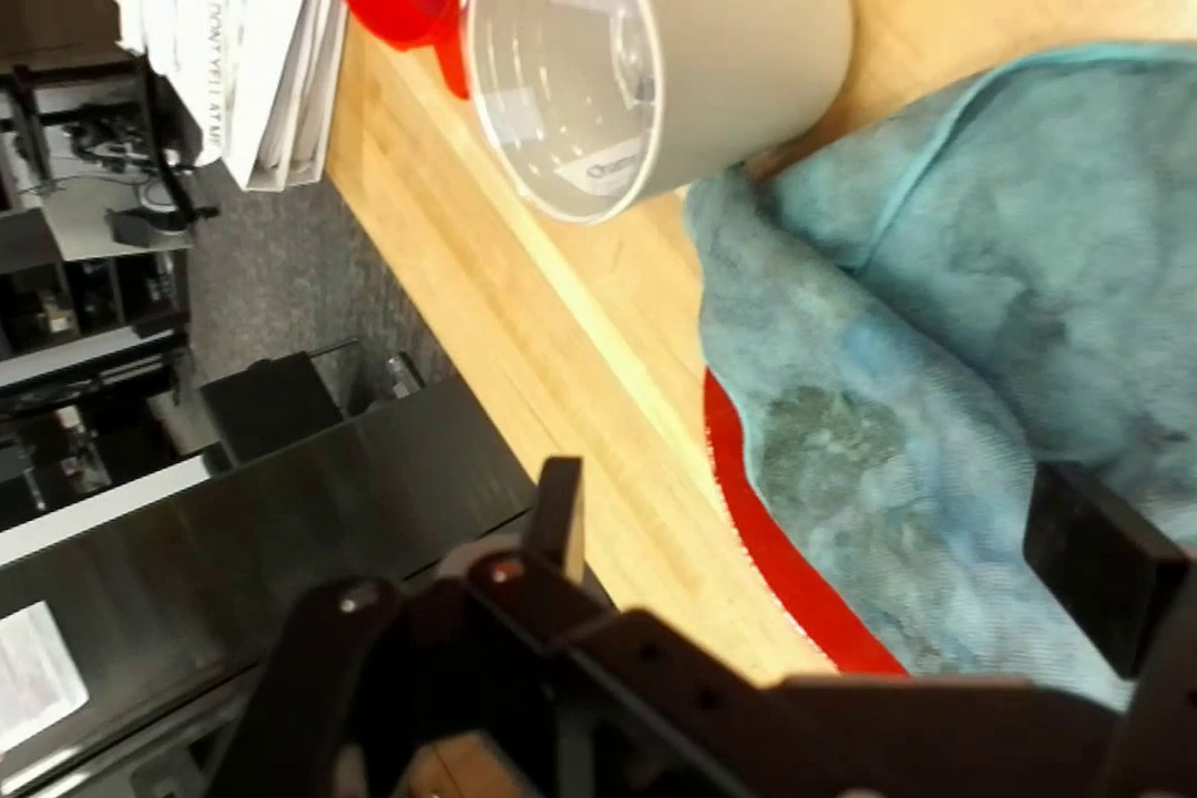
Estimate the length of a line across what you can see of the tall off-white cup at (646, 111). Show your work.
Actual span ≈ 13.1 cm
Edges: (478, 111), (824, 111)
Span in the image = 824 - 478 = 346 px
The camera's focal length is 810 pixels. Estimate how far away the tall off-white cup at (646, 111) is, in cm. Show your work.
Distance = focal length × actual span / span in the image = 810 × 13.1 / 346 = 30.7 cm
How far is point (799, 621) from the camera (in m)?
0.410
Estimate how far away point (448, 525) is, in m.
2.139
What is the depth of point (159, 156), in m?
3.441
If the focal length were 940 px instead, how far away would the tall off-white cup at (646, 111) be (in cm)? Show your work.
Distance = focal length × actual span / span in the image = 940 × 13.1 / 346 = 35.6 cm
